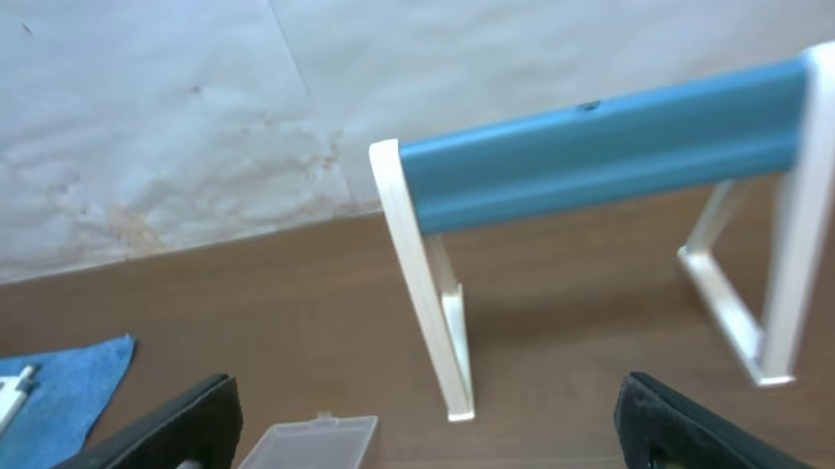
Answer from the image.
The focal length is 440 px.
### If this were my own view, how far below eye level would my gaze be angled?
Roughly 42°.

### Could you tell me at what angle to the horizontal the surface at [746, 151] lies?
Roughly 71°.

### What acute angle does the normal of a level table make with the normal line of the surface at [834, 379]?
Roughly 0°.

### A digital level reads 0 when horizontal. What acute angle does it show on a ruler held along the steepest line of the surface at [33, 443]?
Roughly 0°.

